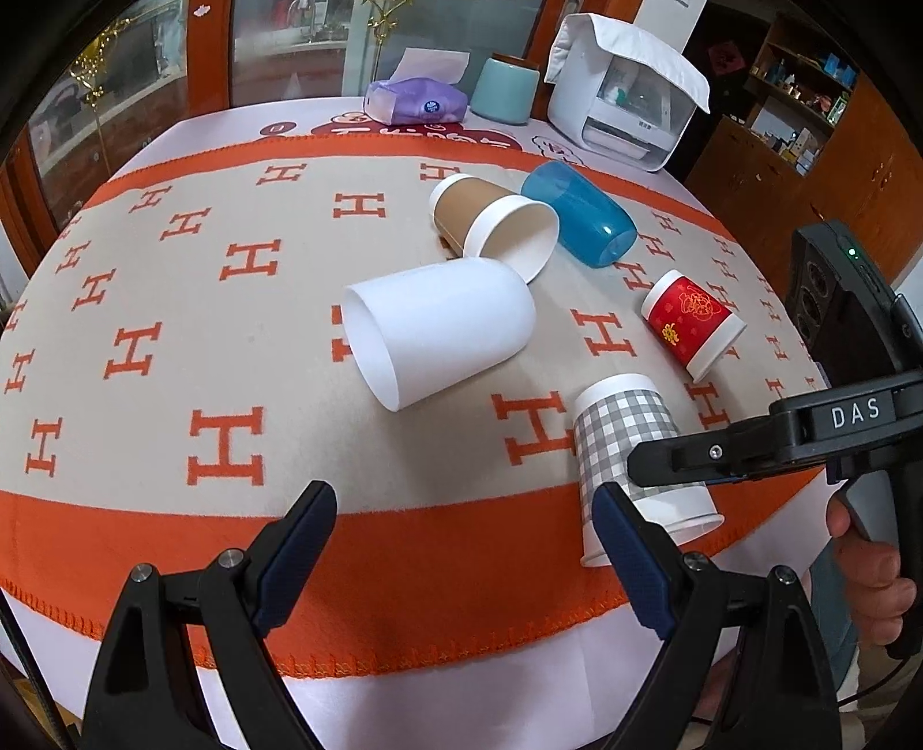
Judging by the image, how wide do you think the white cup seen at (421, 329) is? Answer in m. roughly 0.061 m
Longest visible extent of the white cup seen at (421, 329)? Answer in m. roughly 0.102 m
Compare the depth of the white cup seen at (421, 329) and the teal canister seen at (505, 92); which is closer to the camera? the white cup
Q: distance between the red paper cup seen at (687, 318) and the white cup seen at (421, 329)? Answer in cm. roughly 20.7 cm
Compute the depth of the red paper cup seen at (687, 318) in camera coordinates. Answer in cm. roughly 22.7 cm
